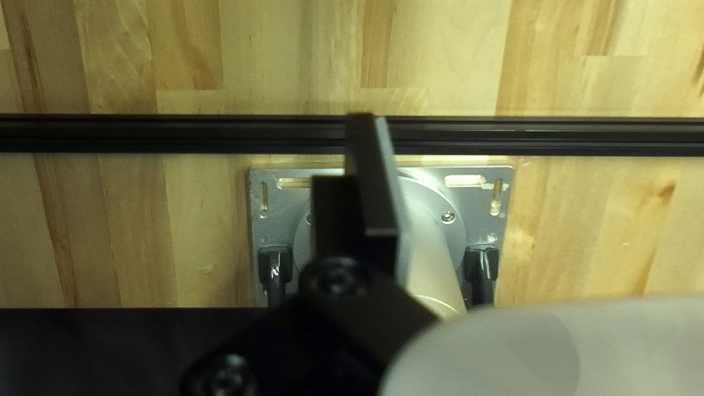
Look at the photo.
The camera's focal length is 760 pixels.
point <347, 76> z-depth: 19.4 inches
the black rail located at <142, 133> depth estimate: 19.4 inches
lens-to-point <117, 379> distance: 33.0 inches
point <510, 299> depth: 24.1 inches
measured distance point <510, 299> to the black rail located at <142, 133>: 12.5 inches
